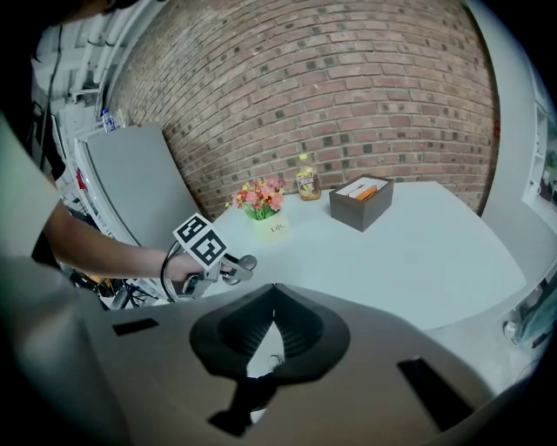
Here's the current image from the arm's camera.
does the spot at pixel x=333, y=234 exceed 700 mm in distance from the camera
Reply YES or NO.
NO

Find the depth of the spot at pixel x=267, y=239. Tell me briefly.
Looks like 438 mm.

Let me know the depth of the spot at pixel x=310, y=228. Answer in a sentence.
It's roughly 432 mm from the lens.

whats closer to the camera the spot at pixel x=283, y=325 or the spot at pixel x=379, y=144
Tell me briefly.
The spot at pixel x=283, y=325.

Q: distance between the spot at pixel x=376, y=245 and the spot at pixel x=333, y=234? Tell me briefly.
Around 123 mm, point to point.

